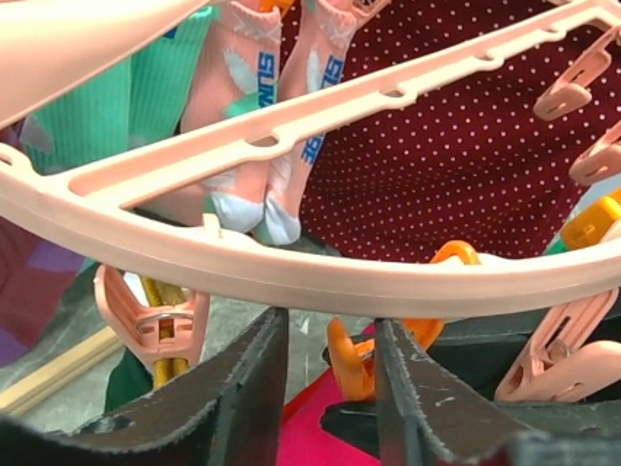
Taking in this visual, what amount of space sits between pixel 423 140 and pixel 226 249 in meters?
0.408

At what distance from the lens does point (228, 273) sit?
0.127 m

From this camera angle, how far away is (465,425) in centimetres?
7.6

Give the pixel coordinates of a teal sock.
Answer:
(108,120)

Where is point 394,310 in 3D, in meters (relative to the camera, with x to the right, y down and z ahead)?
(0.020, 0.018, 0.133)

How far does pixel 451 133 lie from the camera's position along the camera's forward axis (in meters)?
0.492

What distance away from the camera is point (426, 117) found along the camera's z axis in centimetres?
49.7

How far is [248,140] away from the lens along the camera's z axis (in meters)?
0.167

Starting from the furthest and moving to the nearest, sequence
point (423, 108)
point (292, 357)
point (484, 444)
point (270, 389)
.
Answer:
point (292, 357) → point (423, 108) → point (270, 389) → point (484, 444)

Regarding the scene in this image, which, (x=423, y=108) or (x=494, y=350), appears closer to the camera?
(x=494, y=350)

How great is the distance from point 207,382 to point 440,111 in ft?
1.429

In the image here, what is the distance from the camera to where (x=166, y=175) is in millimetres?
149

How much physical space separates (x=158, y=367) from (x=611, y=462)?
13.9cm

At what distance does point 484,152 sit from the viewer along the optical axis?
48.5 centimetres

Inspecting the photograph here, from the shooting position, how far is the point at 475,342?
0.180 m

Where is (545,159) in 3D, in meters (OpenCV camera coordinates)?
(0.196, -0.061, 0.464)

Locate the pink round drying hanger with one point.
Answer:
(370,283)

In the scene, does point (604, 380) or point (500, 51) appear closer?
point (604, 380)

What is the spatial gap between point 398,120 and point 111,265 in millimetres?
408

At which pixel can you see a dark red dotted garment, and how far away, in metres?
(473, 120), 0.479 metres
